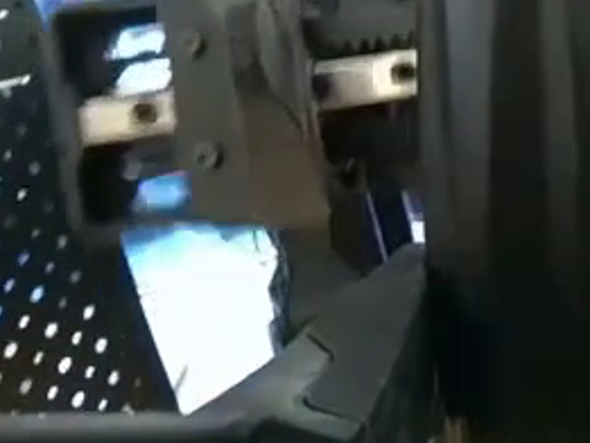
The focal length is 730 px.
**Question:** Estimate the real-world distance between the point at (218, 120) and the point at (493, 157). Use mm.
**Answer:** 85

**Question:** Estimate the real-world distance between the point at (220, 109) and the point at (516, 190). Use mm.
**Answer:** 87

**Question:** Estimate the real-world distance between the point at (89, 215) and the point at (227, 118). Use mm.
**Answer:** 49

